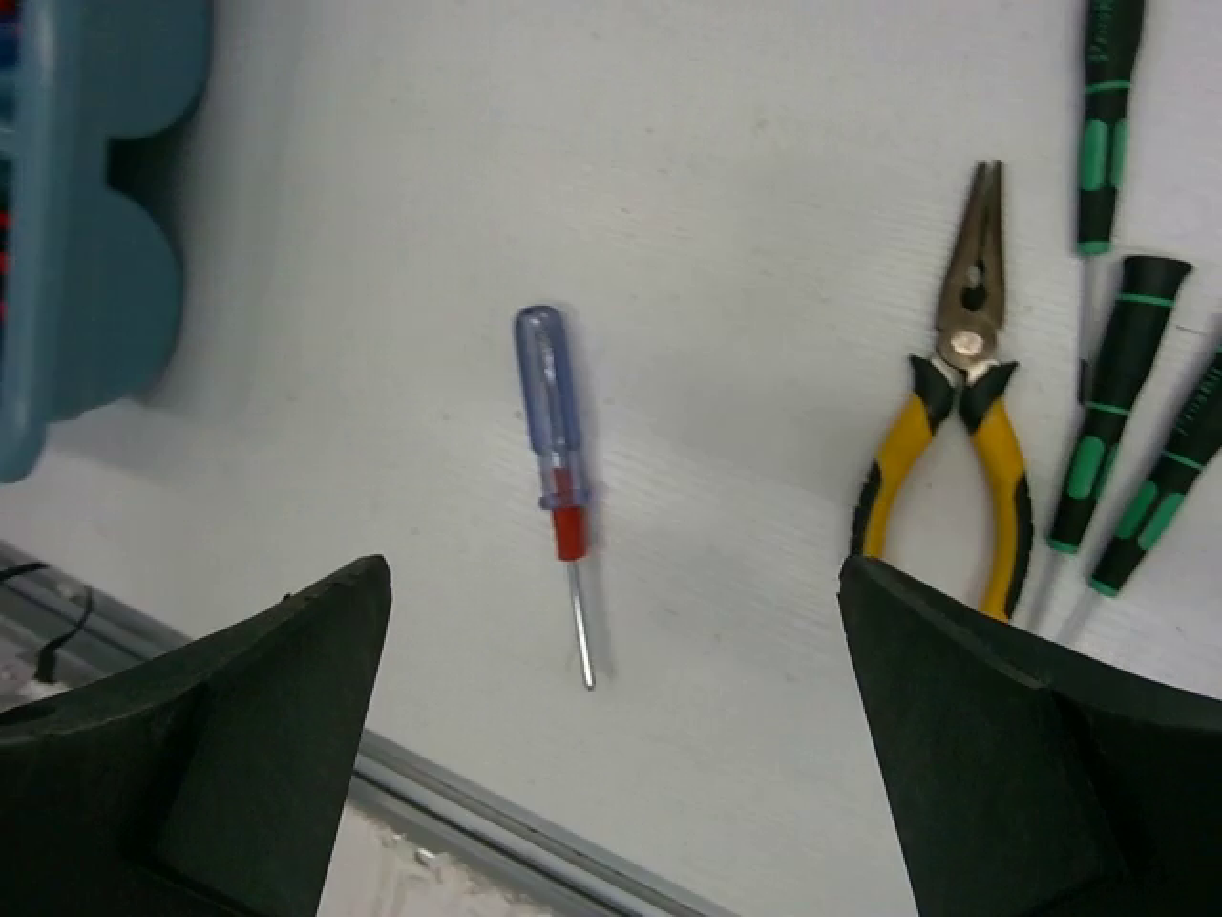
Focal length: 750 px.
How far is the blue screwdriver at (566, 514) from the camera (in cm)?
30.9
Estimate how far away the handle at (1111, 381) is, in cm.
23.3
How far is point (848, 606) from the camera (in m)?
0.144
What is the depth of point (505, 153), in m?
0.307
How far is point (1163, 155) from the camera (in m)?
0.235
